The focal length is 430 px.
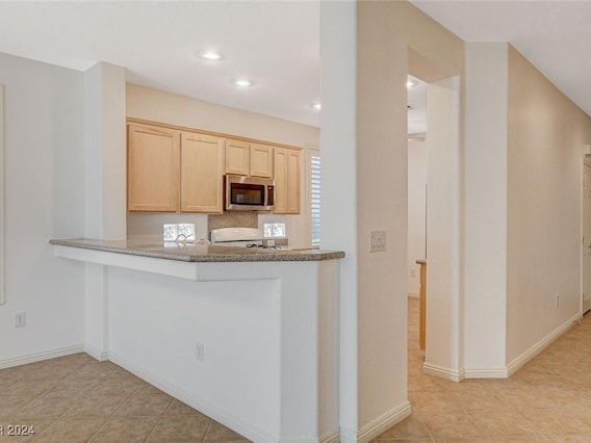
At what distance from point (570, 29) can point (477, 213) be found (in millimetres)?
1439

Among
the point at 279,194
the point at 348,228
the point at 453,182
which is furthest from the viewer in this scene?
the point at 279,194

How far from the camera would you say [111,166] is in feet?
12.3

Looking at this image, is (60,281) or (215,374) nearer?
(215,374)

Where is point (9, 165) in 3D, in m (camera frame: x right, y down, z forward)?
(-2.32, -0.45, 3.55)

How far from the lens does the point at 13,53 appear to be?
3.54 m

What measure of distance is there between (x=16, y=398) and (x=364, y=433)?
2356 mm

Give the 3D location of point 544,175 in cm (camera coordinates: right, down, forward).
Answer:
(227, -42, 381)

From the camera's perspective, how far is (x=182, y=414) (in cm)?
265

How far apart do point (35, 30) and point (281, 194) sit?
3.27 m

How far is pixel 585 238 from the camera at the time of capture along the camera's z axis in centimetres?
524

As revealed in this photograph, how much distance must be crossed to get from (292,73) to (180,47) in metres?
1.05

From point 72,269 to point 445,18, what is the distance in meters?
3.64

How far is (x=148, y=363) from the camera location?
3.20 m

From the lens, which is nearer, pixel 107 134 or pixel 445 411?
pixel 445 411

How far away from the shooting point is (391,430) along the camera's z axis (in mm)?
2398

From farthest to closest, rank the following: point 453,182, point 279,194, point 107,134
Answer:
point 279,194, point 107,134, point 453,182

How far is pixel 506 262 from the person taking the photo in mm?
3112

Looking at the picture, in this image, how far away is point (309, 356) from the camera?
2161 mm

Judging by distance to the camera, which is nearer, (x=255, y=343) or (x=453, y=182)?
(x=255, y=343)

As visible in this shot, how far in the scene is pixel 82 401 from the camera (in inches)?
113

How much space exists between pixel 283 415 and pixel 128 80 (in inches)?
137

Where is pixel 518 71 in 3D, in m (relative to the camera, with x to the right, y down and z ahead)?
(1.77, -1.19, 3.33)
